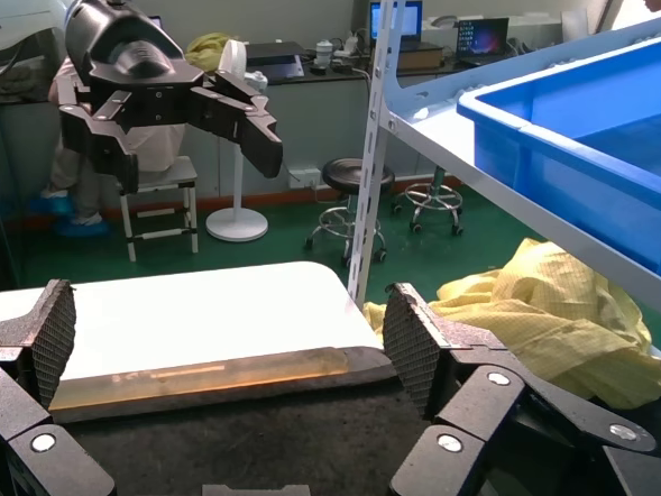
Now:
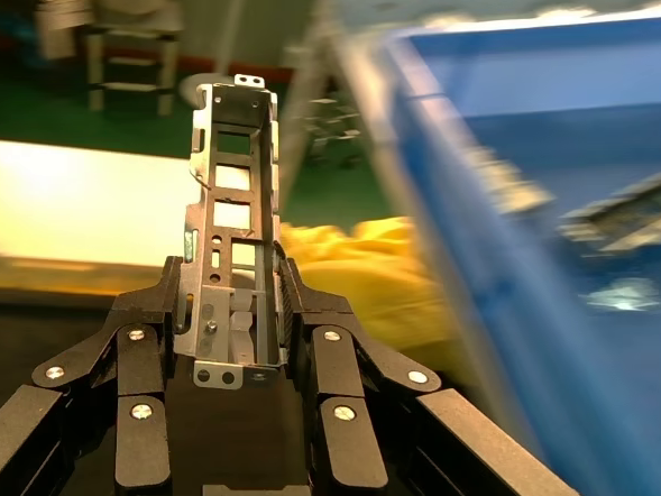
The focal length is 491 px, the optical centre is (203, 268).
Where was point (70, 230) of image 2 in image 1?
[189, 340]
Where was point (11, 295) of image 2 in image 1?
[161, 403]
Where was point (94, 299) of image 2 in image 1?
[243, 390]
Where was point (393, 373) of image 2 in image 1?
on the gripper
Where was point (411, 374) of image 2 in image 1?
on the gripper
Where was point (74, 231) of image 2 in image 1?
[193, 341]
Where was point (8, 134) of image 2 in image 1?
hidden
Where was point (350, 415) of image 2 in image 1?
on the gripper
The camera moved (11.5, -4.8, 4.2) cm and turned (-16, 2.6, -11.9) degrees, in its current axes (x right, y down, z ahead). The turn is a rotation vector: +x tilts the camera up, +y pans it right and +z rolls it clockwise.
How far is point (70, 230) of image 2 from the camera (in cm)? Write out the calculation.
In image 1: (189, 340)
Lens distortion: small
Without the rotation = (189, 340) rotated by (16, -2.6, 11.9) degrees = (166, 196)
Shift in x = 166 - 70 = 96 px
Pixels from centre = 166 - 203 = -37 px
Depth = (focal length × move right - pixels from centre × move ahead) / shift = (491 × 11.5 - (-37) × 4.2) / 96 = (5646.5 - (-155.4)) / 96 = 5801.9 / 96 = 60.4 cm
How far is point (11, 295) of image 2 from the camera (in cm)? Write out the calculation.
In image 1: (161, 403)
Lens distortion: small
Without the rotation = (161, 403) rotated by (16, -2.6, 11.9) degrees = (128, 251)
Shift in x = 128 - 11 = 117 px
Pixels from centre = 128 - 203 = -75 px
Depth = (focal length × move right - pixels from centre × move ahead) / shift = (491 × 11.5 - (-75) × 4.2) / 117 = (5646.5 - (-315)) / 117 = 5961.5 / 117 = 51.0 cm
